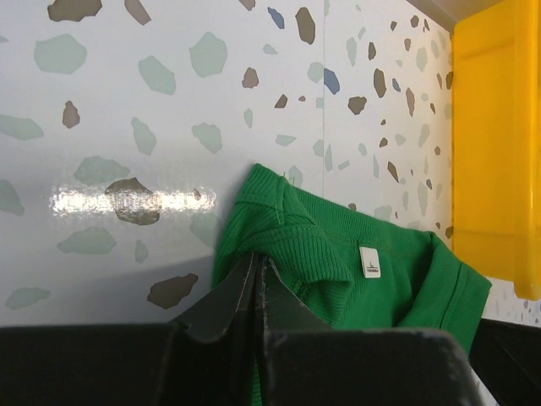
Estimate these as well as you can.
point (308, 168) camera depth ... 17.9cm
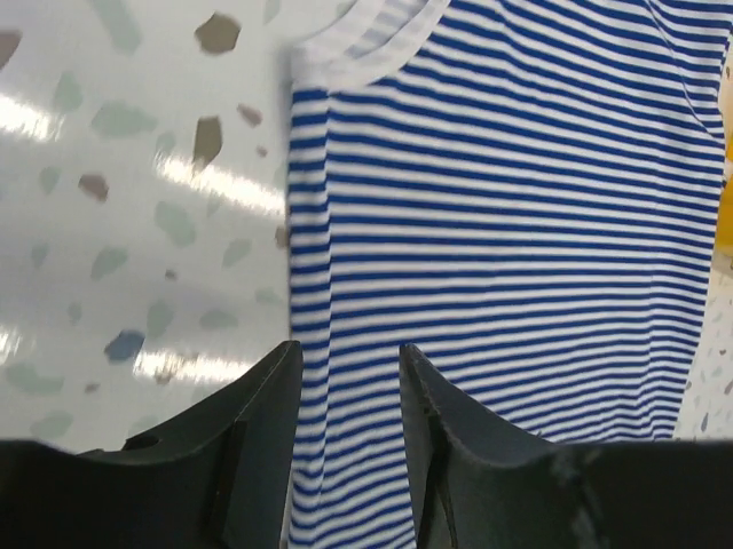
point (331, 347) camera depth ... 23.2cm
